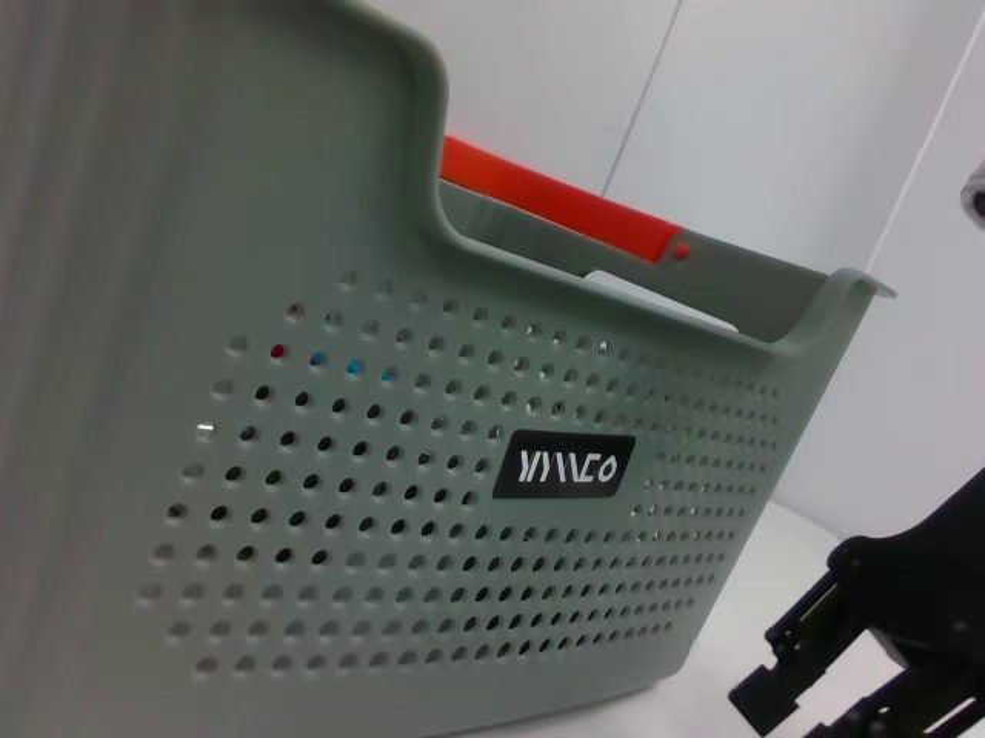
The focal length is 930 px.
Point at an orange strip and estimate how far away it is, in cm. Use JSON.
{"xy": [477, 169], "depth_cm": 53.5}
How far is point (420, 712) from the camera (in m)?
0.287
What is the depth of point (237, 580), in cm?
22.7
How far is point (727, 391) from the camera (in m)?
0.329
